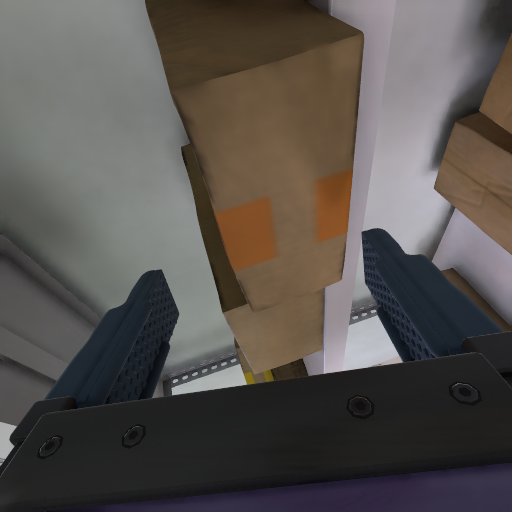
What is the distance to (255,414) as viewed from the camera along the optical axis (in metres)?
0.059

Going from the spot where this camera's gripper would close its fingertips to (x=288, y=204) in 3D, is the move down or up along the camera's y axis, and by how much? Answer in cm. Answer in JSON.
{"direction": "up", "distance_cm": 3.6}

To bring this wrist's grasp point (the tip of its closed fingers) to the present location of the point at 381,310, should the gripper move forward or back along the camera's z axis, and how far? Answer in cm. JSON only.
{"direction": "back", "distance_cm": 2.7}

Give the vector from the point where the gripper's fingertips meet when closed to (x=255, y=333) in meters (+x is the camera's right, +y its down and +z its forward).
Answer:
(-0.004, 0.072, 0.175)

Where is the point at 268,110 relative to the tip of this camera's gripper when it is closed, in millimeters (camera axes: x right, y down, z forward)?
(1, -66, -32)

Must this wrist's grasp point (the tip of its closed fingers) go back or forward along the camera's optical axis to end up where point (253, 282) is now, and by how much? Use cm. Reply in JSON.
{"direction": "forward", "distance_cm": 4.6}

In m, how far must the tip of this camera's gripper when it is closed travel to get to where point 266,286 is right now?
0.055

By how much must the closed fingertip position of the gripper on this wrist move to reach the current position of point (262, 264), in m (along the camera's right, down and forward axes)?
(0.000, -0.004, 0.036)

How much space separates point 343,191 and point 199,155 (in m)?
0.078

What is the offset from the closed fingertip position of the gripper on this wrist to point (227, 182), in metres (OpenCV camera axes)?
(-0.017, -0.042, -0.013)

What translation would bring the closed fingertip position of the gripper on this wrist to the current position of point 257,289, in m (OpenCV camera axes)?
(-0.003, 0.013, 0.054)

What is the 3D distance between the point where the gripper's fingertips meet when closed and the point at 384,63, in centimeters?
12.0

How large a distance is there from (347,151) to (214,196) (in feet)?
0.215

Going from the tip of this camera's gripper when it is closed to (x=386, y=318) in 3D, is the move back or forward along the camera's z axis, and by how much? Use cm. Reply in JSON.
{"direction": "back", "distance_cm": 3.2}

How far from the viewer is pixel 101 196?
0.522 meters

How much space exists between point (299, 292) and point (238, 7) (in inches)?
6.74

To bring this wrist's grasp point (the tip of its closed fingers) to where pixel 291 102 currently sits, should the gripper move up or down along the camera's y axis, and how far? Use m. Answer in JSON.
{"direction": "up", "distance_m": 0.069}

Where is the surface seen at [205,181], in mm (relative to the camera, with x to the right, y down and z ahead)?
(-22, -33, 137)

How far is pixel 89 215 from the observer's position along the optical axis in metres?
0.541

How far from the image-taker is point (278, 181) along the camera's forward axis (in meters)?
0.148
